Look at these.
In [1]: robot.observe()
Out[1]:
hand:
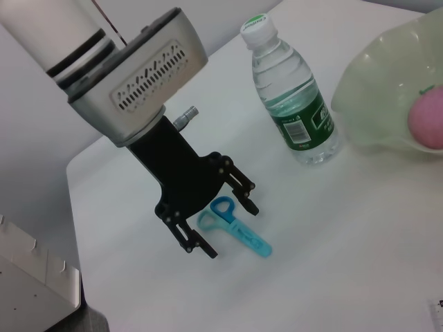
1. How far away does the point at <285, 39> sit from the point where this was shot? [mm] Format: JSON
{"estimate_mm": 735}
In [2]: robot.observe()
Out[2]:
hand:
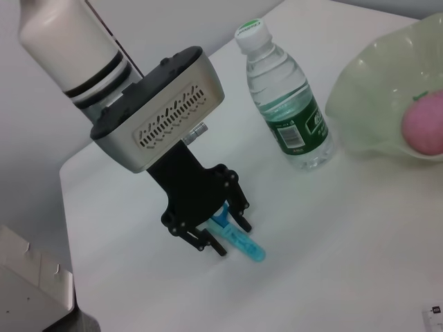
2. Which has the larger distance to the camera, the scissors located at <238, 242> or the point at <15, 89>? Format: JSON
{"estimate": "point at <15, 89>"}
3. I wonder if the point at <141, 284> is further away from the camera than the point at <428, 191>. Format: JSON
{"estimate": true}
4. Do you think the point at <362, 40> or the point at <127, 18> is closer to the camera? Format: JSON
{"estimate": "point at <362, 40>"}
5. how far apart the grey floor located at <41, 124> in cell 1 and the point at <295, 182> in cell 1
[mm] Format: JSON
{"estimate_mm": 536}
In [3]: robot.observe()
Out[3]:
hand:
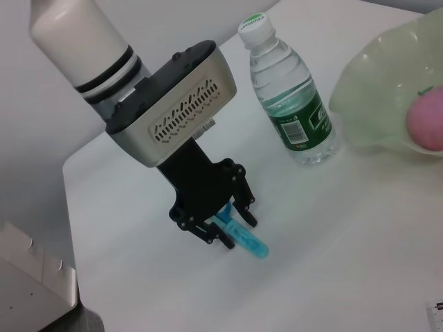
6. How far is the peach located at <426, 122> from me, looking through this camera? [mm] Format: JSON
{"estimate_mm": 388}
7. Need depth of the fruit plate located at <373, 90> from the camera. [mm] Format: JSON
{"estimate_mm": 483}
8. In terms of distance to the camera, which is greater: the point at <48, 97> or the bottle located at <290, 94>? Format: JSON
{"estimate": "point at <48, 97>"}
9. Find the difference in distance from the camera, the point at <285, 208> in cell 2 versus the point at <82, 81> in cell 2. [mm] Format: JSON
{"estimate_mm": 143}
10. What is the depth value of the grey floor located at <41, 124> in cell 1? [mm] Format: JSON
{"estimate_mm": 796}
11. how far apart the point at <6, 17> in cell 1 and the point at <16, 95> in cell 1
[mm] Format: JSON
{"estimate_mm": 522}
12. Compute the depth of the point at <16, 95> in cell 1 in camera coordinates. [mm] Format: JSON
{"estimate_mm": 754}
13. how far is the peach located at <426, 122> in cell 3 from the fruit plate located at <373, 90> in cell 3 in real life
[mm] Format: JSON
{"estimate_mm": 107}
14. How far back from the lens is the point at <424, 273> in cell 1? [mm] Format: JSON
{"estimate_mm": 343}
